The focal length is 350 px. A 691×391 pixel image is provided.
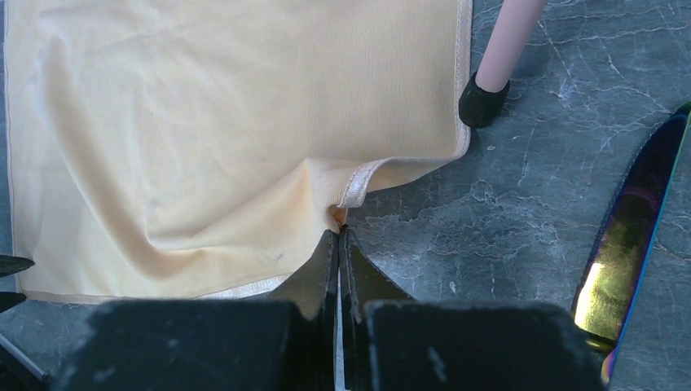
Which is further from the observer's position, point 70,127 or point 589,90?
point 70,127

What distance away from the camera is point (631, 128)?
0.153 meters

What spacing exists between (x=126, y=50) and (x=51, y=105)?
0.124 metres

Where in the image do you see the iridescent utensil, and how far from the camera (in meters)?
(627, 236), 0.152 meters

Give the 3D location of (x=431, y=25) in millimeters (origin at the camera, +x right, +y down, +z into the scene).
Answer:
(48, -93, 190)

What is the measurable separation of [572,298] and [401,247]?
0.084 metres

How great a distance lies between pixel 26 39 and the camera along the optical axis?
0.372 m

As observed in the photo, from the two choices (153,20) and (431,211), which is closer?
(431,211)

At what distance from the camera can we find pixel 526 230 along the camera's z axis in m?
0.170

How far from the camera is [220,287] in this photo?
0.833ft

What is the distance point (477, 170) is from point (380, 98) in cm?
6.8

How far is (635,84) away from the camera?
0.152 metres

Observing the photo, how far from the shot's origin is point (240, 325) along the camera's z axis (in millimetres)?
33

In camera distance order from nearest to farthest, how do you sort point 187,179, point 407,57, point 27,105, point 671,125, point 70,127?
point 671,125 → point 407,57 → point 187,179 → point 70,127 → point 27,105

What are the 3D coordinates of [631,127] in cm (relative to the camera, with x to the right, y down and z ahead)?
(12.6, -3.0, 15.3)

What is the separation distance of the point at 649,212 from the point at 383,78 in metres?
0.141

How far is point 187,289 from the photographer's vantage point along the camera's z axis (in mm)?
266

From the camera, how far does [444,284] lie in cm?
18.7
